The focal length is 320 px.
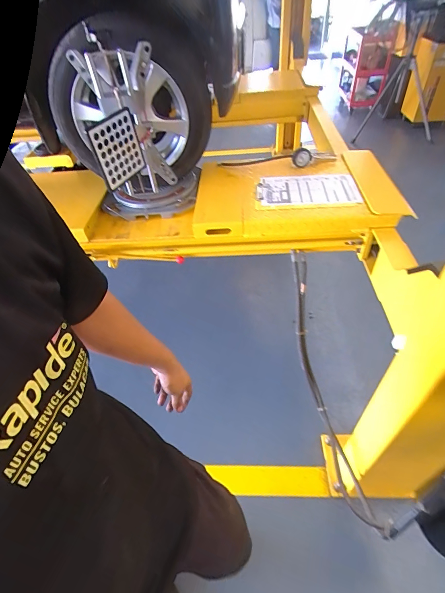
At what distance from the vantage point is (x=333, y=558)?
3.794ft

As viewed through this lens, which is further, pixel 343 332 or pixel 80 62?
pixel 343 332

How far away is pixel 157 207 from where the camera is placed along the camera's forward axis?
3.855 feet

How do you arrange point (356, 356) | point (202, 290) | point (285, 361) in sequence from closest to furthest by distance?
point (356, 356), point (285, 361), point (202, 290)

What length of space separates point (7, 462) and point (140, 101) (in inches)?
41.26

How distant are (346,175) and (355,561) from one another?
1346 millimetres

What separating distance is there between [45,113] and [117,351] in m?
0.957

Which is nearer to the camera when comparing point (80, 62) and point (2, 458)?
point (2, 458)

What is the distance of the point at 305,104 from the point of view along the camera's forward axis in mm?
1802

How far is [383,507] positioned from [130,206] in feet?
4.512

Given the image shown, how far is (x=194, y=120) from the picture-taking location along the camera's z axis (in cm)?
109.3

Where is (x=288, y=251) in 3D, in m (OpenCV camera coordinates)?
(0.231, -0.157, 1.125)

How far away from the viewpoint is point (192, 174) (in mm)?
1322

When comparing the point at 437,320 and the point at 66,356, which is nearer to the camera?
the point at 66,356

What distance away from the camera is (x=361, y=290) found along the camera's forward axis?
162.3cm

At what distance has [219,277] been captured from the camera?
2058 millimetres

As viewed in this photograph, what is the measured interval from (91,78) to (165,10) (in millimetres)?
302

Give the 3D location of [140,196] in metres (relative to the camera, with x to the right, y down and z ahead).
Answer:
(-0.300, -0.366, 1.175)

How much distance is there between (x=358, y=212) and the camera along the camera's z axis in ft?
3.287

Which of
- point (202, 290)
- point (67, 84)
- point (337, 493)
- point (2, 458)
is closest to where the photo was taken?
point (2, 458)

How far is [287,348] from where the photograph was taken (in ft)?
5.552

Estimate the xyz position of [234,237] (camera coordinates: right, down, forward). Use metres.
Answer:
(0.040, -0.198, 1.081)

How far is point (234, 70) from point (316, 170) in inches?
18.64
